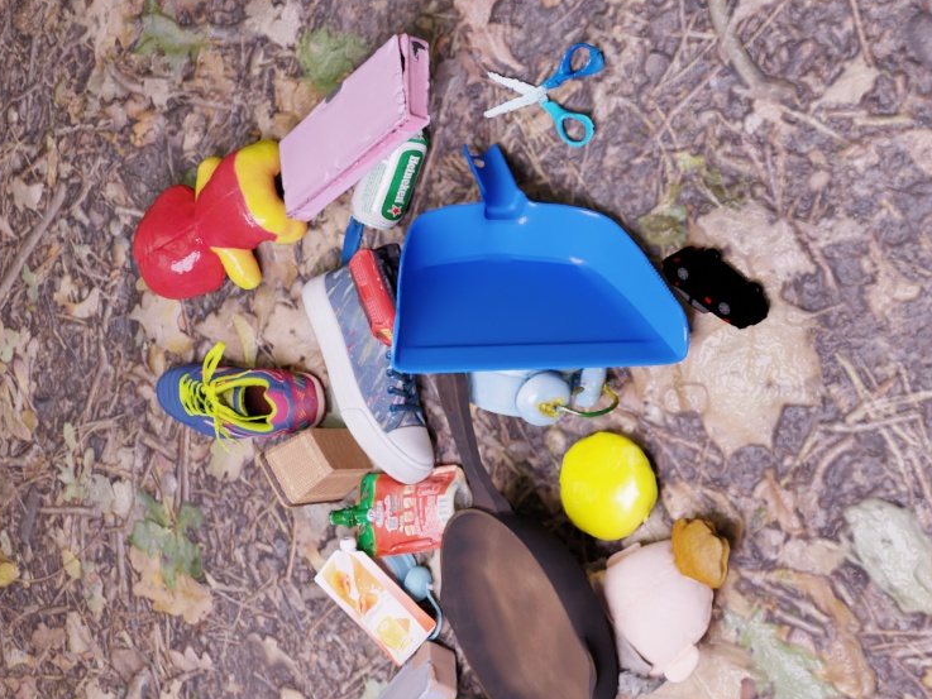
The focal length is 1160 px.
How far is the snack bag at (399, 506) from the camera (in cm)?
113.5
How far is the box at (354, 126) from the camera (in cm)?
109.5
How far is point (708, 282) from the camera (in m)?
0.917
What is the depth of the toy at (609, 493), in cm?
100.6
